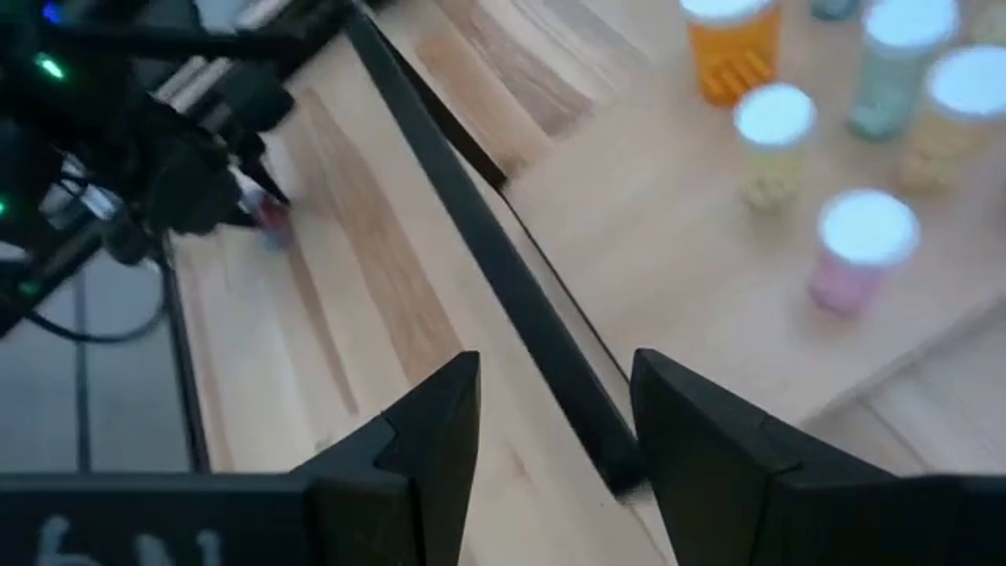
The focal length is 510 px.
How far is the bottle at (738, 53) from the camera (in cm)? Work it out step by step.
Actual size ≈ 3.9 cm
Endpoints: (693, 53), (777, 53)
Size in pixels = 777 - 693 = 84 px
Distance from the camera = focal length * actual size / size in pixels = 510 * 3.9 / 84 = 23.7 cm
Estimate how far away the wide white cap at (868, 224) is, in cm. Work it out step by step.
Actual size ≈ 2.7 cm
Endpoints: (868, 189), (868, 266)
Size in pixels = 266 - 189 = 77 px
Distance from the camera = focal length * actual size / size in pixels = 510 * 2.7 / 77 = 17.9 cm
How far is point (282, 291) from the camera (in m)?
0.438
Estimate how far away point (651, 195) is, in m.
0.272
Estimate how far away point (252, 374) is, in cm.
41.9
